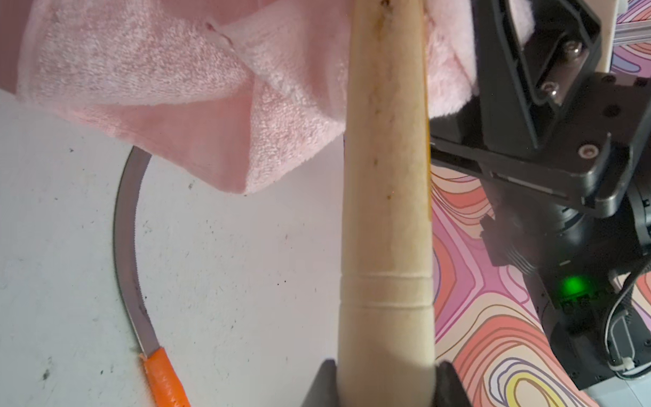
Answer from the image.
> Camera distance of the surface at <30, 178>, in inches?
The surface at <30, 178> sits about 8 inches away.
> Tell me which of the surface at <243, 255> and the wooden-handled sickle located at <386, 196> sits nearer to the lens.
The closer one is the wooden-handled sickle located at <386, 196>.
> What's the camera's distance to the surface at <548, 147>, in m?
Approximately 0.13 metres.
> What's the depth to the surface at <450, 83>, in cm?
Its depth is about 12 centimetres.
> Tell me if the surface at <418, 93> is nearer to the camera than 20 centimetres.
Yes
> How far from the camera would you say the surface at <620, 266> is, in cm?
Roughly 21 centimetres.
